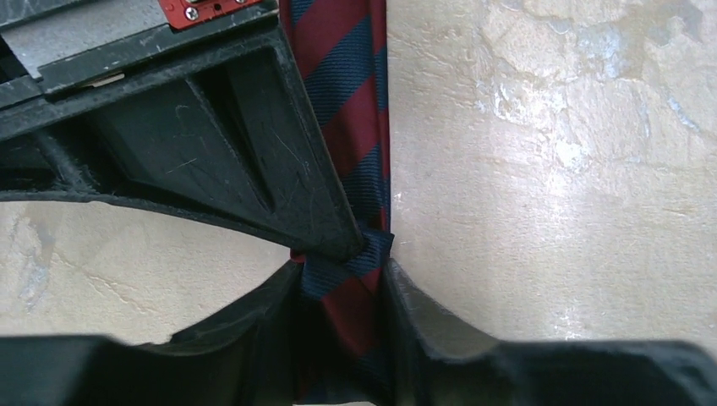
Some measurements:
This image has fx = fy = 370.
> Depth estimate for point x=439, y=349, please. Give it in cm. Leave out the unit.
6.1
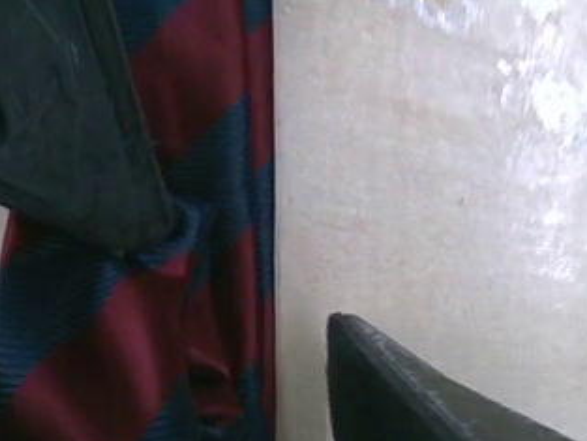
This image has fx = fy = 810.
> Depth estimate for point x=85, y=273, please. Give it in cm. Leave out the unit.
14.6
